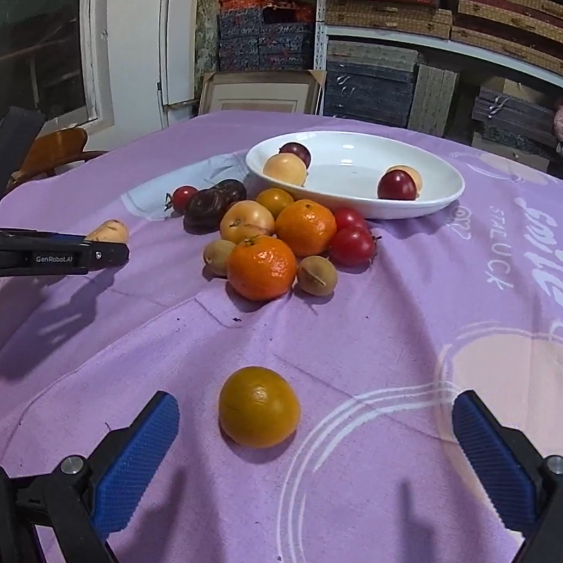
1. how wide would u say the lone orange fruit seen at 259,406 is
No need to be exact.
Approx. 4 cm
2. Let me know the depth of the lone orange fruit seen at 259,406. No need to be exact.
Approx. 14 cm
